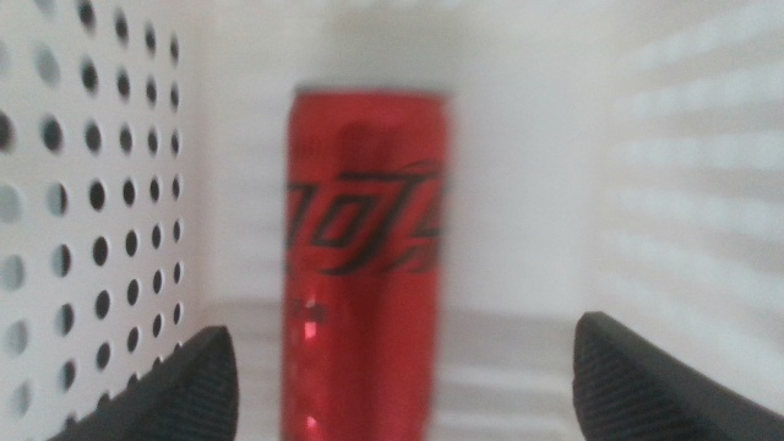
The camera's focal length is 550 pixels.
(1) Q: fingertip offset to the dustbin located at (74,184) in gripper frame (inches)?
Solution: left 3.5; up 1.1; forward 1.6
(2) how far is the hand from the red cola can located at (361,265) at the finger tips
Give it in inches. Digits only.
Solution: 2.7
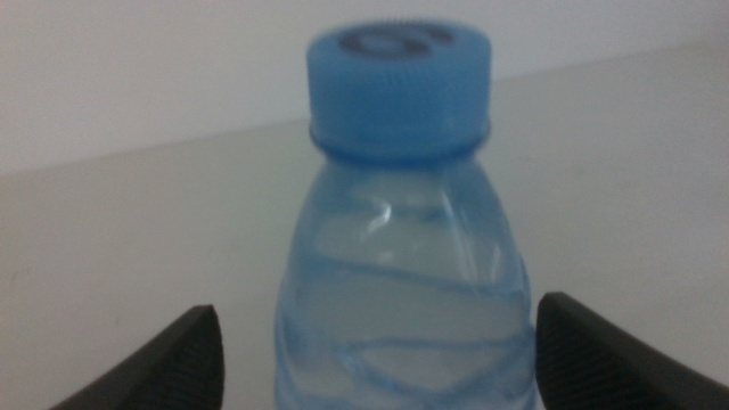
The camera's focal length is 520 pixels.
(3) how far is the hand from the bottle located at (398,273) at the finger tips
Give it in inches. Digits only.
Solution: 6.6
